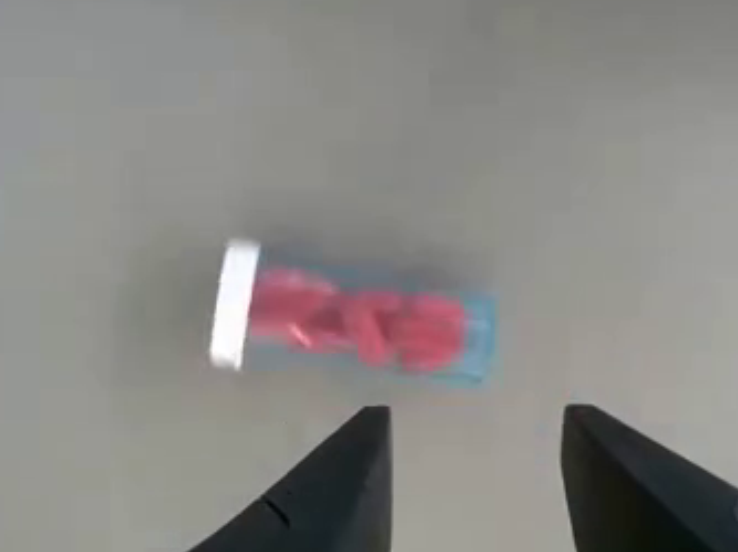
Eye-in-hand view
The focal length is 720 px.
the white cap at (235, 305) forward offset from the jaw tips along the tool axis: 0.069 m
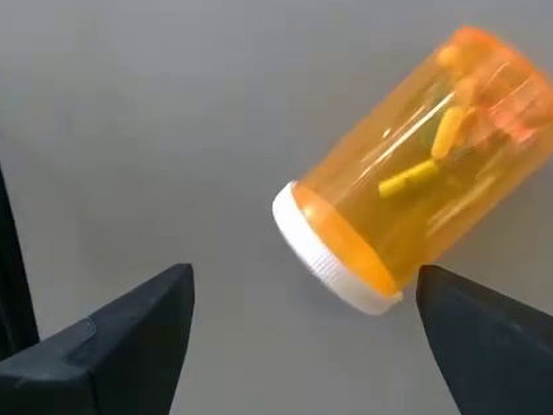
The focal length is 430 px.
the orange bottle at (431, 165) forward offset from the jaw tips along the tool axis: 0.007 m
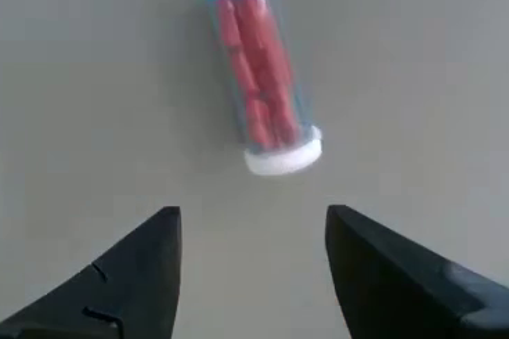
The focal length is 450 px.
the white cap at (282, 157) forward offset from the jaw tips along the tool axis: 0.046 m
